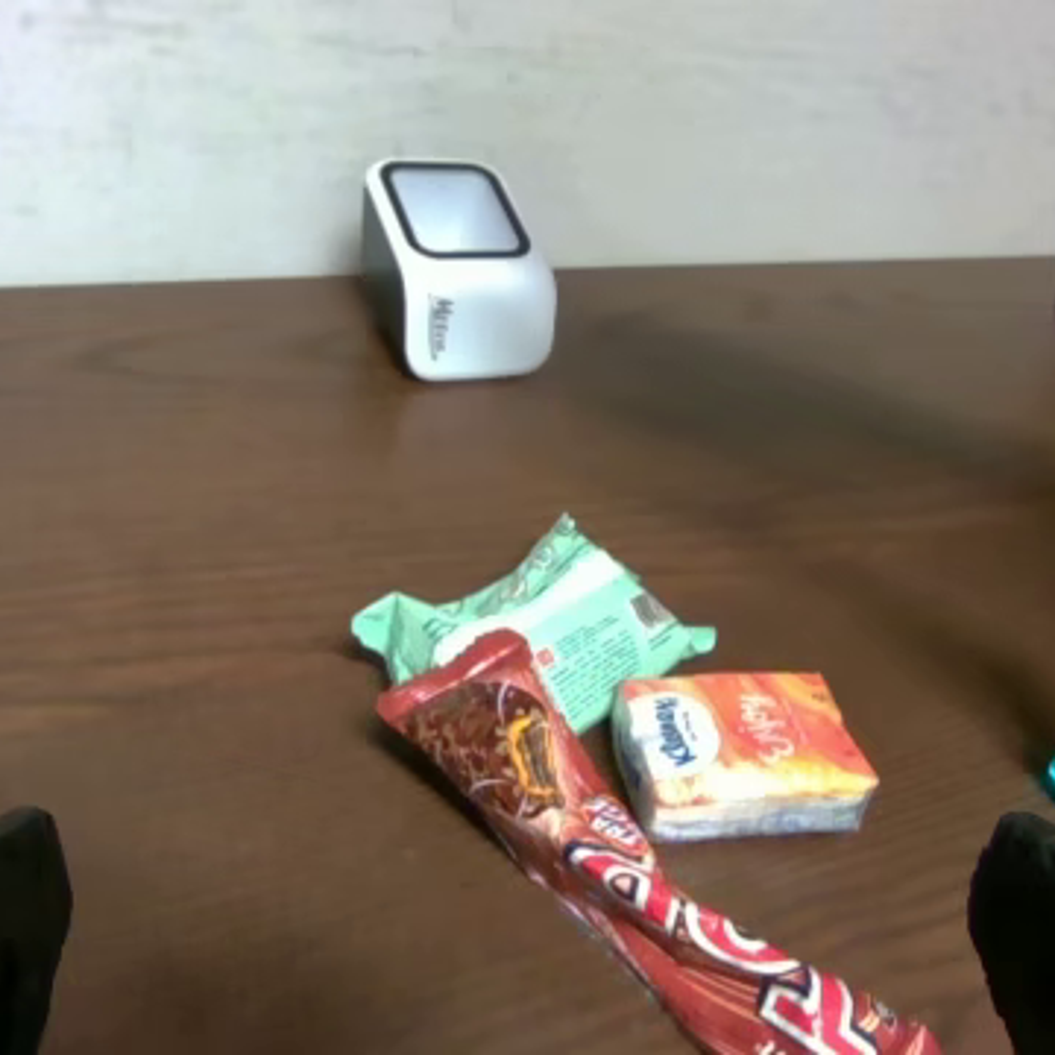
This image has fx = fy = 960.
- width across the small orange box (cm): 5.3
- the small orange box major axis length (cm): 7.6
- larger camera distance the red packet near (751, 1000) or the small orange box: small orange box
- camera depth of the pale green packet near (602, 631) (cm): 33.3
